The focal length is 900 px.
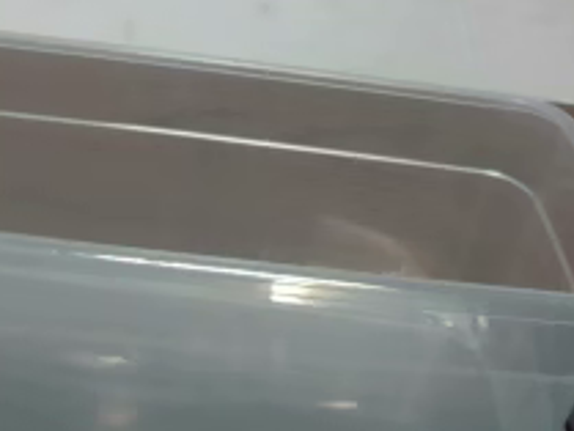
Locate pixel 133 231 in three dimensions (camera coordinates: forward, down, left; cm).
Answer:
(38.9, 0.7, 6.7)

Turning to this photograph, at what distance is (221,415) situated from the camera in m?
0.278

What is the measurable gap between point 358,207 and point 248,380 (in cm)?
12.8

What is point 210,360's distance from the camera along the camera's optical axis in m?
0.263

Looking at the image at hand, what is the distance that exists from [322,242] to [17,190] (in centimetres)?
13.2

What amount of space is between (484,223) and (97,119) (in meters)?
0.164

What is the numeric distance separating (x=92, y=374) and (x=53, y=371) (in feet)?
0.039

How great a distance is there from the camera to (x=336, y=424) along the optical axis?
28.1 centimetres

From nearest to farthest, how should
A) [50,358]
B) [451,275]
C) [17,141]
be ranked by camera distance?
1. [50,358]
2. [17,141]
3. [451,275]

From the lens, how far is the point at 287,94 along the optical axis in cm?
35.3

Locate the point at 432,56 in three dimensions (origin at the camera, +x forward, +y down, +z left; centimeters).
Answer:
(61.7, -11.0, -10.0)

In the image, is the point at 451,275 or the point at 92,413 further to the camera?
the point at 451,275

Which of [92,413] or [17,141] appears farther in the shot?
[17,141]

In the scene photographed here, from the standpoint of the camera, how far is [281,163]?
36.8cm

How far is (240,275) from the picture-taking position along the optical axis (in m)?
0.243

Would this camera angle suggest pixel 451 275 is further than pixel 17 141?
Yes

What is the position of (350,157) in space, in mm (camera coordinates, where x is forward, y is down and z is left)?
(366, -24, -26)

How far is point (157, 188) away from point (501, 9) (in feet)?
1.073

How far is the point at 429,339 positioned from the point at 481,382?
2.6cm

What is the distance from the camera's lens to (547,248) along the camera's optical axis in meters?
0.330

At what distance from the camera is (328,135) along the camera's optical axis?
36.1cm

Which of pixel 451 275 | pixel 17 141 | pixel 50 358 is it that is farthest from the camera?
pixel 451 275

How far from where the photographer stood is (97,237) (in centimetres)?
39.1
